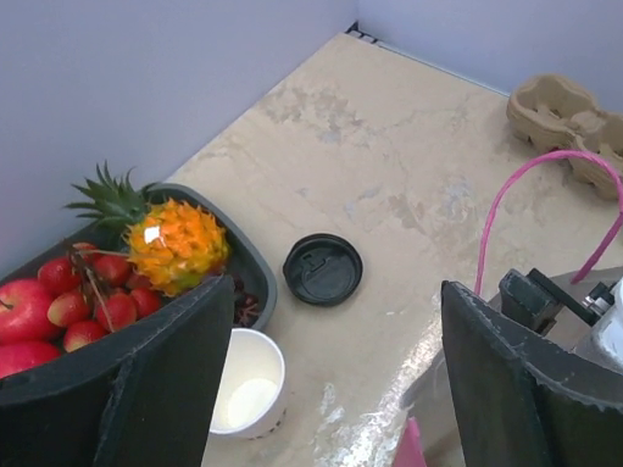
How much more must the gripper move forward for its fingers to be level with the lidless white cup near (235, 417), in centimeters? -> 6.5 cm.
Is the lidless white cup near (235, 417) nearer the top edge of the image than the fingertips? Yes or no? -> No.
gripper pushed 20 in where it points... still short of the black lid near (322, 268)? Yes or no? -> No.
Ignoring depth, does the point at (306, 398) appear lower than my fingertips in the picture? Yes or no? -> Yes.
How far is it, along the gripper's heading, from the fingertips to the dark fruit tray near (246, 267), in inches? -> 9.7 in.
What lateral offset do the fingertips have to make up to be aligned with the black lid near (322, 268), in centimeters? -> Left: 3.7 cm.
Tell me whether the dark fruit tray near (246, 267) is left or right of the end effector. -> Left.
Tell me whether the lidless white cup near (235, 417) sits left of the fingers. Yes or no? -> Yes.
